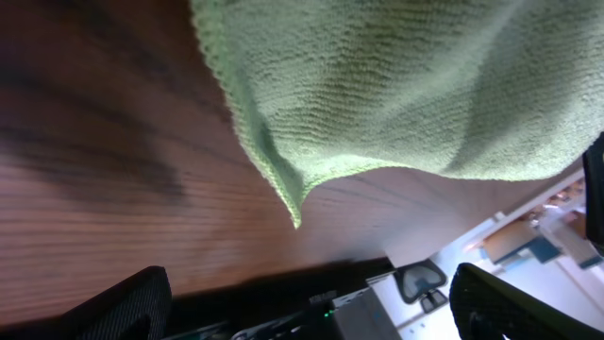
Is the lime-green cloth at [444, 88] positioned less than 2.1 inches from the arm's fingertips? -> No.
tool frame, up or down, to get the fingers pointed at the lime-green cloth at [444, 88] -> Up.
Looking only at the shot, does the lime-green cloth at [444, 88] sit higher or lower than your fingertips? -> Higher.
